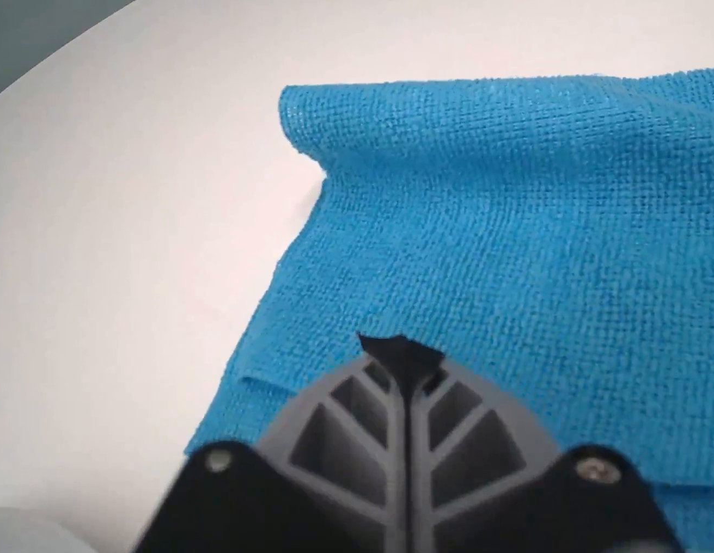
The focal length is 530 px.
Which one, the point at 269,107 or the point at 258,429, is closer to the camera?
the point at 258,429

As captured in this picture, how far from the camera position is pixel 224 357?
16.7 centimetres

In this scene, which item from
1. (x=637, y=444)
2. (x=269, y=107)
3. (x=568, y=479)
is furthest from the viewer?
(x=269, y=107)

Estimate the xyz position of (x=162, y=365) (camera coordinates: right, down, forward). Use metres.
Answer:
(-0.064, 0.030, 0.177)

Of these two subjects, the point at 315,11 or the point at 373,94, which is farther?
the point at 315,11

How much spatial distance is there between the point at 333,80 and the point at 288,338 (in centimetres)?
15.7

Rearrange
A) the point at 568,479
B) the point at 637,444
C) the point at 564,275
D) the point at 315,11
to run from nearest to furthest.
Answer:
the point at 568,479
the point at 637,444
the point at 564,275
the point at 315,11

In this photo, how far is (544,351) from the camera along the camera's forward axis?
120 mm

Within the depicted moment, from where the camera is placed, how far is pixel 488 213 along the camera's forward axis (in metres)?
0.15

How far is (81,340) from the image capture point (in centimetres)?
20.5

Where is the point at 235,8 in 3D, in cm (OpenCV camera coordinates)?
(-10.7, -22.6, 42.9)

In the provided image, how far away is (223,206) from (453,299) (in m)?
0.12

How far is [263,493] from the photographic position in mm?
73

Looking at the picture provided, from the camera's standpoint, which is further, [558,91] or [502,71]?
[502,71]

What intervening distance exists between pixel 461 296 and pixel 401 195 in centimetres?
4.4

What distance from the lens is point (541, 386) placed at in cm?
11.5

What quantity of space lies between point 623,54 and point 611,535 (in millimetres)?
182

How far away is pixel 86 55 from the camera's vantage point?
21.84 inches

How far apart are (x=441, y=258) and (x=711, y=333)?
0.232 feet

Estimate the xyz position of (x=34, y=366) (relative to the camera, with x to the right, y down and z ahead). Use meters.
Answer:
(-0.127, 0.037, 0.208)

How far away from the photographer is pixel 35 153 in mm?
390

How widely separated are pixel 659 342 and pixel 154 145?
0.28m

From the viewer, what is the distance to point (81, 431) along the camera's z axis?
0.568 feet
